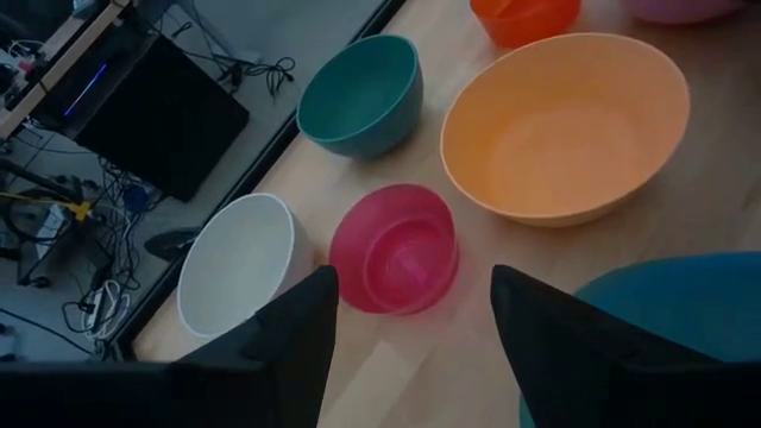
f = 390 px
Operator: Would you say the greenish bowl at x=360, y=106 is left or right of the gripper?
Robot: Left, that's it.
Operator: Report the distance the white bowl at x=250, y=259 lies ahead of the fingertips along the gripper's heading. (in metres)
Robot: Roughly 0.299 metres.
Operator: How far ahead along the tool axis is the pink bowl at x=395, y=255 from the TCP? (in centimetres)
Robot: That'd be 23.8 centimetres.
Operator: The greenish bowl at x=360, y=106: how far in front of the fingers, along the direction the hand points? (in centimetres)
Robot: I'd say 38.9 centimetres.
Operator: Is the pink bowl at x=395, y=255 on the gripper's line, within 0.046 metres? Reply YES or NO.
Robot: NO.
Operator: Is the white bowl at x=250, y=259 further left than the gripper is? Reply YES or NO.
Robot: YES.
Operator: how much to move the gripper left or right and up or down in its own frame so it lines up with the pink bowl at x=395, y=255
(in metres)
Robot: Aligning the claw with the pink bowl at x=395, y=255 in the gripper's own frame takes 0.001 metres to the right and 0.104 metres down.
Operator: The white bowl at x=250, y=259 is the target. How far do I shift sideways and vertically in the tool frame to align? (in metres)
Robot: The gripper should go 0.163 metres to the left and 0.140 metres down.
